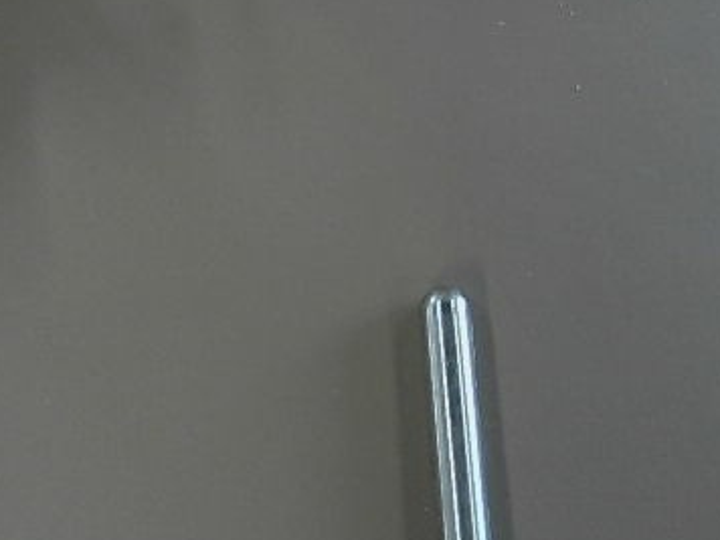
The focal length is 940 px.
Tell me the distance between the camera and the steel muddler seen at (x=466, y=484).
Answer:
44.3 centimeters.
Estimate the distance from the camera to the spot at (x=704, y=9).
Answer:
47.0 centimeters.
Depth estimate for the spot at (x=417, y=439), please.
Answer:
46.0 centimeters.
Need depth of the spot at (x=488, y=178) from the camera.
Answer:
46.5 centimeters.
